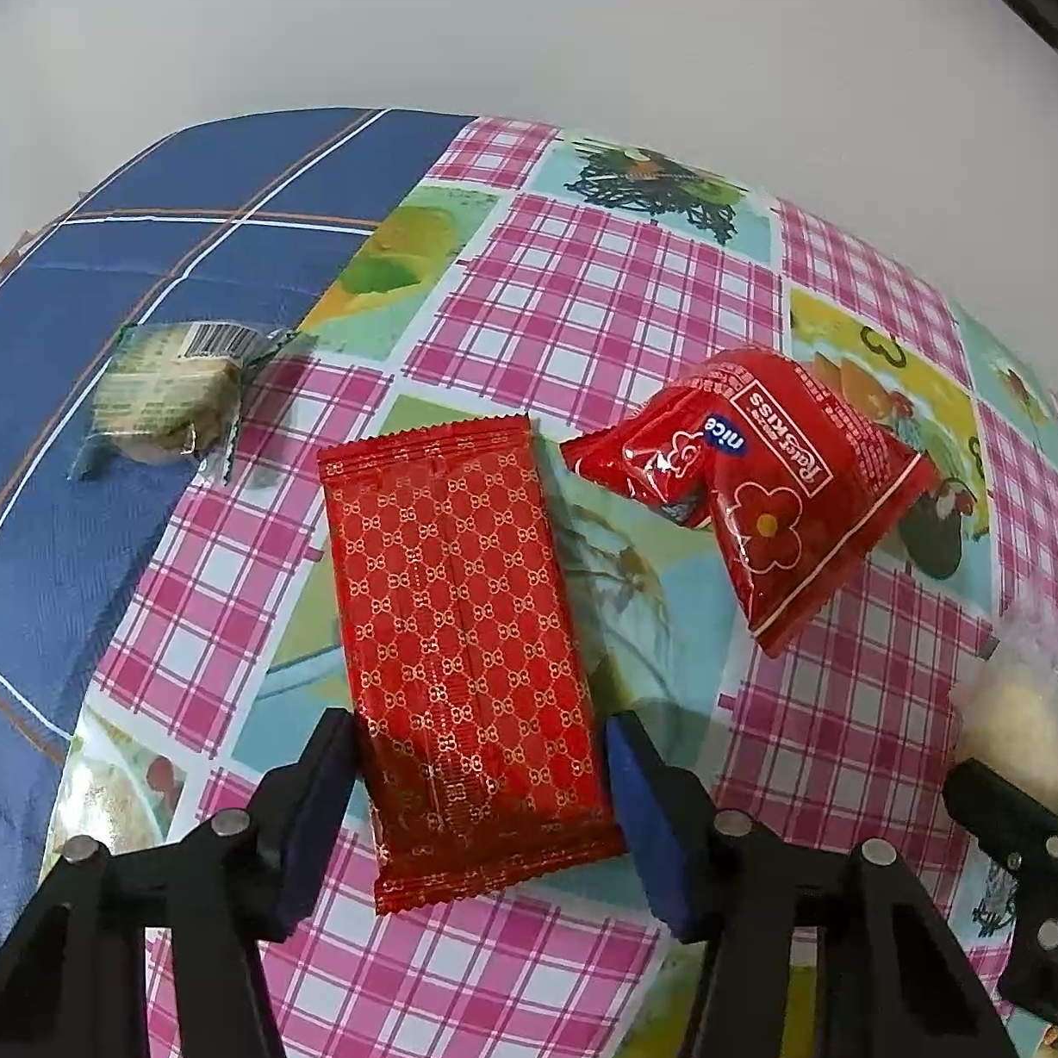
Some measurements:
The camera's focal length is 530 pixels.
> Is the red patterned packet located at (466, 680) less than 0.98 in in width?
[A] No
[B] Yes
[A]
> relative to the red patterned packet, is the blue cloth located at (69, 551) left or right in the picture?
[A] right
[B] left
[B]
